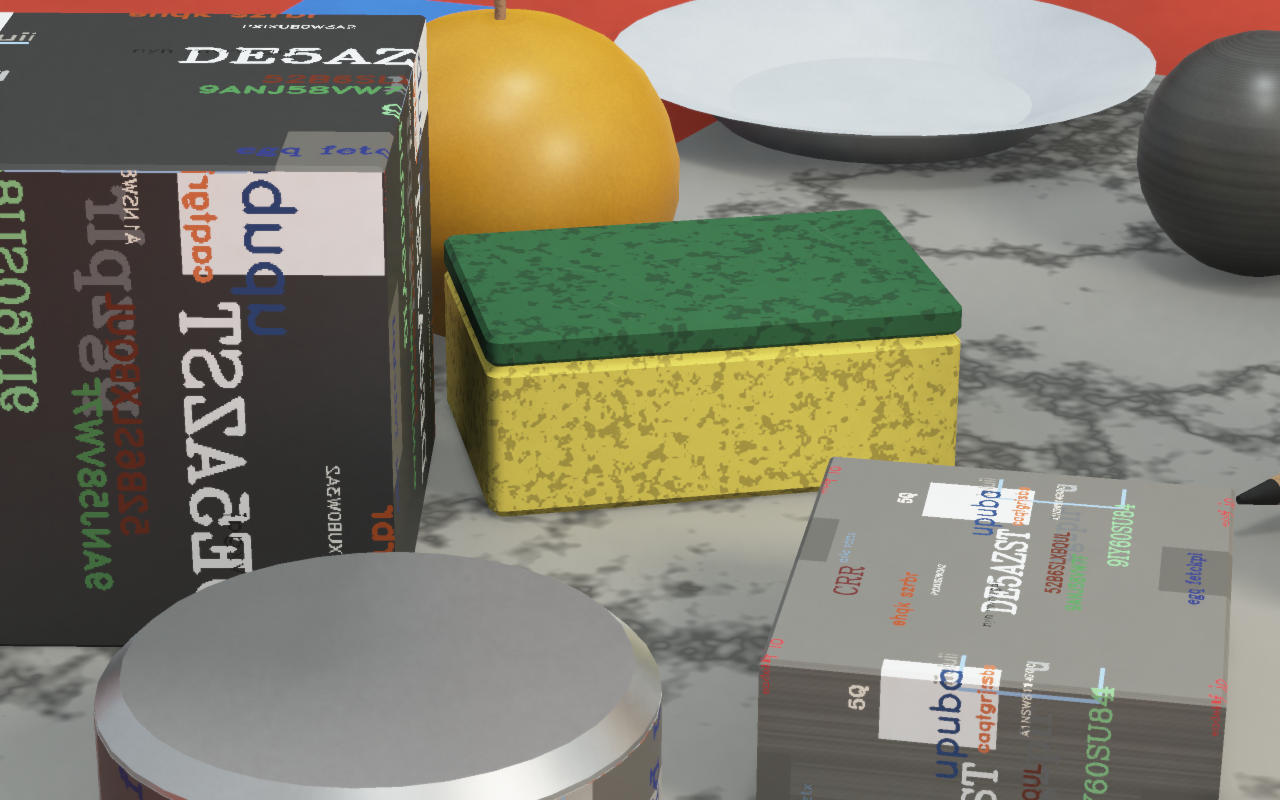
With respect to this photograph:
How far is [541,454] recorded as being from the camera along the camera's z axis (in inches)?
23.35

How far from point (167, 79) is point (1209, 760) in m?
0.223

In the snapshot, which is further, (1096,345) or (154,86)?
(1096,345)

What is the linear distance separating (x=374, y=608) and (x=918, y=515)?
0.331ft

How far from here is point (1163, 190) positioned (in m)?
0.708

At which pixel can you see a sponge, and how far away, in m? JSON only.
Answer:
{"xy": [694, 358], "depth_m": 0.593}

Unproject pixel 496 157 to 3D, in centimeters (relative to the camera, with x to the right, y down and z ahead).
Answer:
(-3.0, -5.0, 63.9)

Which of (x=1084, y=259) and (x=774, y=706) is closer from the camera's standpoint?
(x=774, y=706)

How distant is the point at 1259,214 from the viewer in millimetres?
696

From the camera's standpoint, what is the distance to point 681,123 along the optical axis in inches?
32.90

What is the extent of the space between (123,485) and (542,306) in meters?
0.101

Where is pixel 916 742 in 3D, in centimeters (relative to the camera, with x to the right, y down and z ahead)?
(4.3, 5.3, 48.0)

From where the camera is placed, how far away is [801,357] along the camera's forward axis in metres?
0.596

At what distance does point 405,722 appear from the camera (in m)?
0.449

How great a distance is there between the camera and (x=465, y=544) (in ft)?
1.926

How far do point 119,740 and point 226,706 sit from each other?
0.053ft

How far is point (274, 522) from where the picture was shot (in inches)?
21.13
